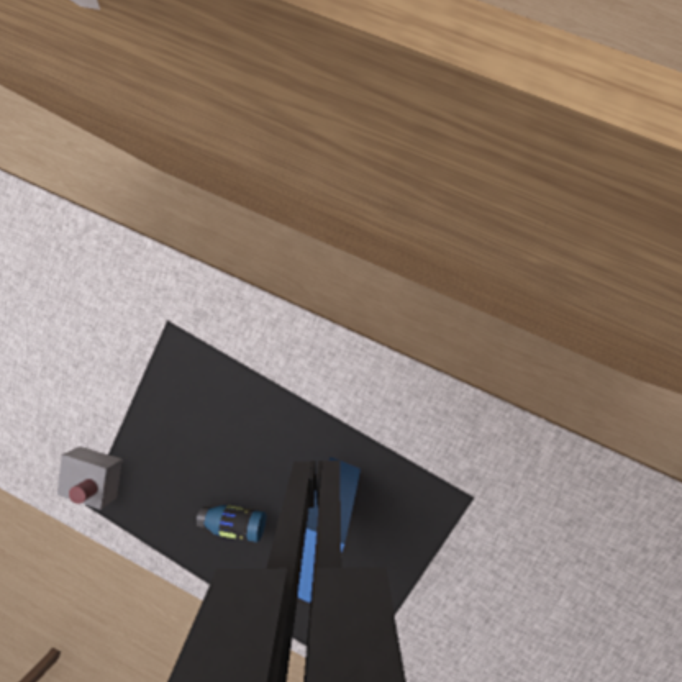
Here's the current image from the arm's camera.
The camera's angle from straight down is 11 degrees.
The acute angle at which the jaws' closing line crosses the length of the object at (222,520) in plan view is 5 degrees.
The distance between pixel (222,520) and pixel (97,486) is 222 mm.
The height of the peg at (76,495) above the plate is 27 mm.
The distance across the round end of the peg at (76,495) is 30 mm.
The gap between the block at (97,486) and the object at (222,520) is 166 mm.
